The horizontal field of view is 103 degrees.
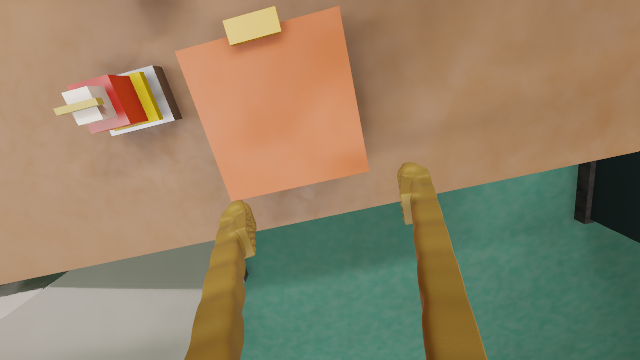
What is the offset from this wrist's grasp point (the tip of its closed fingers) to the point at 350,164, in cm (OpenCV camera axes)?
(2.7, -2.7, 8.0)

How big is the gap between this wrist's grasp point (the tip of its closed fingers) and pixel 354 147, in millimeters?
91

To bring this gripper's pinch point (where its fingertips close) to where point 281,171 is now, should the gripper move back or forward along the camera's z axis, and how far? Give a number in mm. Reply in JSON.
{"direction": "forward", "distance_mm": 83}

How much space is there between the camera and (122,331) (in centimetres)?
59.2

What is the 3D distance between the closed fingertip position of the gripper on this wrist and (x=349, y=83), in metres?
0.115

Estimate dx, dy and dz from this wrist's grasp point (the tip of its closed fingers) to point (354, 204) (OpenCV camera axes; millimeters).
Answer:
(44, 21, 179)

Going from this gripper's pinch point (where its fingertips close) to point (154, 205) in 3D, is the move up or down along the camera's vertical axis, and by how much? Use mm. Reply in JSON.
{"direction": "down", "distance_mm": 23}

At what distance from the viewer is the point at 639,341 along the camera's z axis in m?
1.382

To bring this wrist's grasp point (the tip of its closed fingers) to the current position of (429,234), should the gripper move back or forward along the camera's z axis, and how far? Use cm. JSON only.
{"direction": "back", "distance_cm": 7.8}

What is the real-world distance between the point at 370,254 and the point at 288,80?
1.117m

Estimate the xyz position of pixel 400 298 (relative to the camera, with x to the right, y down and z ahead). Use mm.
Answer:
(406, 598, 1303)

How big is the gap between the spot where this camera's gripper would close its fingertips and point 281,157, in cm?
9.4

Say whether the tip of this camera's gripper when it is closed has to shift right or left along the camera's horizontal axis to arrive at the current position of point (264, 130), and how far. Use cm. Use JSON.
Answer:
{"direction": "left", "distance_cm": 5.5}

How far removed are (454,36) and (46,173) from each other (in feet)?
1.752

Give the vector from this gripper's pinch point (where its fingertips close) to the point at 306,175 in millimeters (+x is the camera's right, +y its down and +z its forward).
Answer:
(-16, -17, 84)

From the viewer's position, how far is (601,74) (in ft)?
0.972

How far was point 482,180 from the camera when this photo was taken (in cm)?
33.9

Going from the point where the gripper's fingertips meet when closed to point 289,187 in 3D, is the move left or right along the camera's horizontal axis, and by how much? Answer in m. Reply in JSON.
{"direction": "left", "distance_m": 0.034}

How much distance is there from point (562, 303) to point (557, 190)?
644 millimetres

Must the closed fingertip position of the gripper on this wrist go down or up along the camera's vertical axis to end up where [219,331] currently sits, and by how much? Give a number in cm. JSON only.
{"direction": "down", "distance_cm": 3.3}
